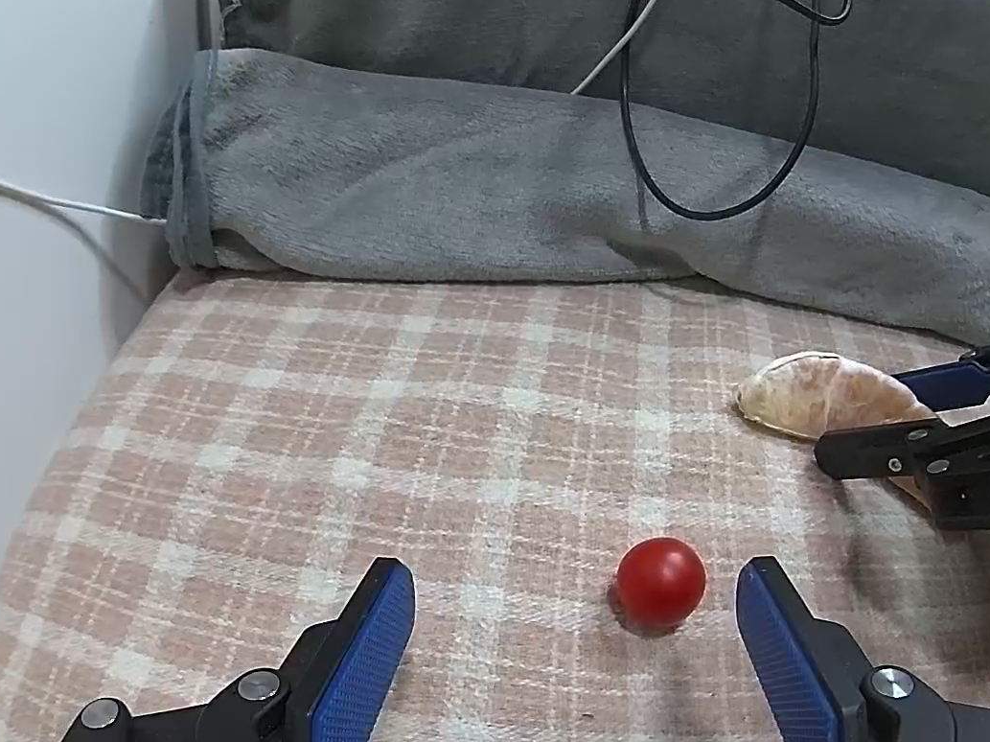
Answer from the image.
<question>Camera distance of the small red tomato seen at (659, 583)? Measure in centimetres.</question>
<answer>15.3 cm</answer>
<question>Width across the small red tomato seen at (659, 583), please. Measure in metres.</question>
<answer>0.025 m</answer>
